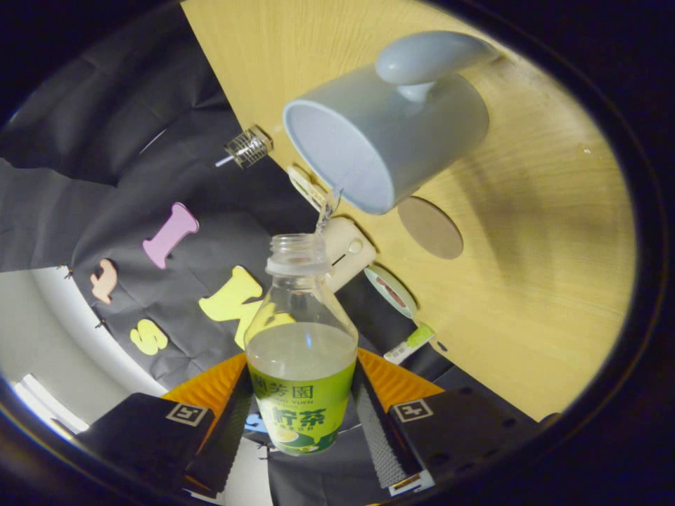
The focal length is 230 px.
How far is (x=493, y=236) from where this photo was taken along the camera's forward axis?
0.183 meters

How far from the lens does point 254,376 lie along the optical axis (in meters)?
0.094

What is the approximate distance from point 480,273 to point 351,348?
8.91 inches

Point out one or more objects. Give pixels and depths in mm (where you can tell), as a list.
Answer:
- thin stream (327, 209)
- clear plastic bottle (301, 344)
- round tin (392, 289)
- wooden table (536, 281)
- light blue cup (387, 127)
- round brown coaster (431, 227): 269 mm

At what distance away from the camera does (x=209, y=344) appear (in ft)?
2.608

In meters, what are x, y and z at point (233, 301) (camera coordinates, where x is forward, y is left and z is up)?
(0.790, 0.395, -0.218)

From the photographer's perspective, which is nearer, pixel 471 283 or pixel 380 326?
pixel 471 283

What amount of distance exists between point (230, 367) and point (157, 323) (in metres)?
1.023

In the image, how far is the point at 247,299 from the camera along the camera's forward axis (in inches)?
31.32

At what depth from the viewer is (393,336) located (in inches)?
34.06

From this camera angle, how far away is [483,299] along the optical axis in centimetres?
27.5

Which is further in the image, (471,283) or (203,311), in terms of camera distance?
(203,311)

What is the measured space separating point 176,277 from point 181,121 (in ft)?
2.535

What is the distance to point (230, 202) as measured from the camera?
2.382 feet

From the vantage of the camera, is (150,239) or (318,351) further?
(150,239)

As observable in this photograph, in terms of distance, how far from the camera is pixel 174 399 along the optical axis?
57mm

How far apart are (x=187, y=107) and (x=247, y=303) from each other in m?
0.978

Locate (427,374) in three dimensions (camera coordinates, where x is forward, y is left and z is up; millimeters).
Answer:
(887, -468, -669)
